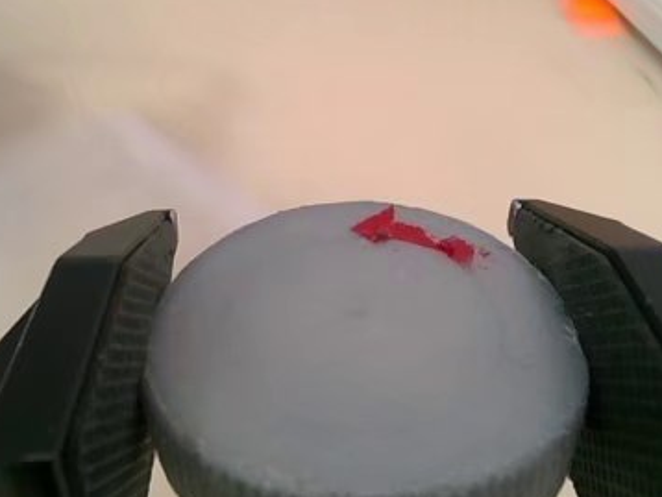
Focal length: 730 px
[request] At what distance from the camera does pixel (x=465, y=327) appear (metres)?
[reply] about 0.079m
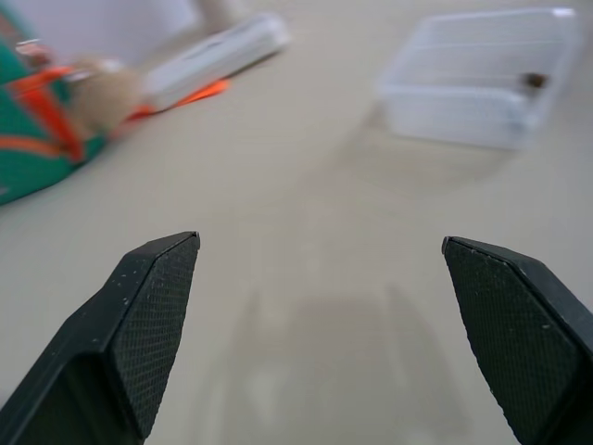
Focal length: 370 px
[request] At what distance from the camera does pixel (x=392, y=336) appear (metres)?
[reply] about 0.176m
